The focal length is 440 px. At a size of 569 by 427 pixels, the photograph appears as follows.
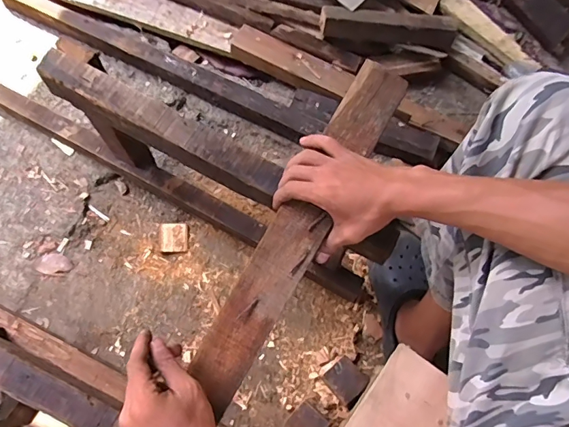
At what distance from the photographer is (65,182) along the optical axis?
928 millimetres

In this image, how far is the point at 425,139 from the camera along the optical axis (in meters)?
0.92

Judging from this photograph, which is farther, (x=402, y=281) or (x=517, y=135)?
(x=402, y=281)

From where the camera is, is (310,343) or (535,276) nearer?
(535,276)

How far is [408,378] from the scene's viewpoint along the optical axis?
547 mm

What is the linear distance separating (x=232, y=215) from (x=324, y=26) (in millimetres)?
430

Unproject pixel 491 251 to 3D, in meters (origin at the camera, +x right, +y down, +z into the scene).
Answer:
(0.218, 0.043, 0.466)

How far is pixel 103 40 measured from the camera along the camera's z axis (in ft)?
3.29

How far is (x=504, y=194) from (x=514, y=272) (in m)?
0.09

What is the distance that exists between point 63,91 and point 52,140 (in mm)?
357

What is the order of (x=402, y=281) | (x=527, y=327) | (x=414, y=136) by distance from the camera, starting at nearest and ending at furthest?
1. (x=527, y=327)
2. (x=402, y=281)
3. (x=414, y=136)

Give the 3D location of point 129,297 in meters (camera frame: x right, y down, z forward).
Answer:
(-0.304, 0.167, 0.844)

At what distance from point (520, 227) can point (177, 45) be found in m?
0.88

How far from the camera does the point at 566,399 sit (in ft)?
1.32

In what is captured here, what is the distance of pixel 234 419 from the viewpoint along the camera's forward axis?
0.78 meters

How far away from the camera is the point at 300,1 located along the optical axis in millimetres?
1006

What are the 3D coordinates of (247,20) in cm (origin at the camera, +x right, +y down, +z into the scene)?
(-8.3, -41.6, 102.8)

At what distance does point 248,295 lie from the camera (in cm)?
48.2

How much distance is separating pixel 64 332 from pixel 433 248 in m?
0.69

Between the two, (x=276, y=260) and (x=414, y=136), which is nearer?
(x=276, y=260)

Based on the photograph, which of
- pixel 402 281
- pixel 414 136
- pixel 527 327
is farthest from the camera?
pixel 414 136

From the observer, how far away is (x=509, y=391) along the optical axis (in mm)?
430

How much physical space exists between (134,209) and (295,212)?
541 millimetres
